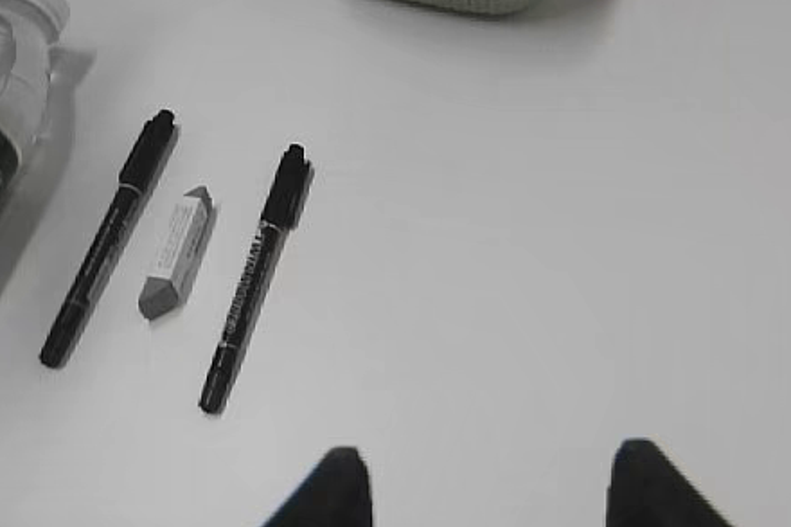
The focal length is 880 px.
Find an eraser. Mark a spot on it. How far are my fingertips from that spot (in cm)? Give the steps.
Where the fingertips would meet: at (494, 513), depth ≈ 12.1 cm
Eraser: at (166, 290), depth ≈ 36.9 cm
Forward = object depth - fingertip depth = 36.9 - 12.1 = 24.8 cm
Right of the fingertips ≈ -13.9 cm
Down from the fingertips ≈ -4.1 cm
Distance = √(forward² + right² + down²) = √(24.8² + (-13.9)² + (-4.1)²) = 28.7 cm
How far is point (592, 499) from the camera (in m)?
0.346
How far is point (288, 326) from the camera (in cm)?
37.7
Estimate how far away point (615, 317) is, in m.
0.389
